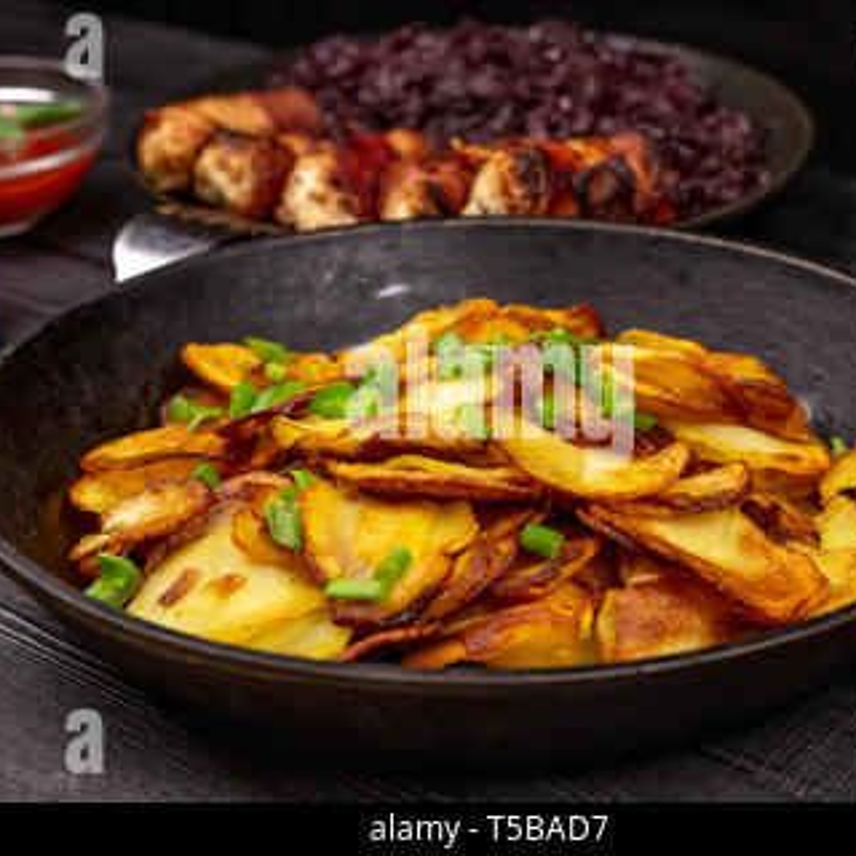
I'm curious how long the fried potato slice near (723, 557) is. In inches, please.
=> 2.1 inches
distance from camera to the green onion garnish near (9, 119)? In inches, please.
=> 26.9 inches
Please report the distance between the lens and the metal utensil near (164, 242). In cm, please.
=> 55.5 centimeters
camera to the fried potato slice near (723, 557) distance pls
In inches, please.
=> 15.3 inches
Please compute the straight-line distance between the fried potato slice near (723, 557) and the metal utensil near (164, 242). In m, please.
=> 0.233 meters
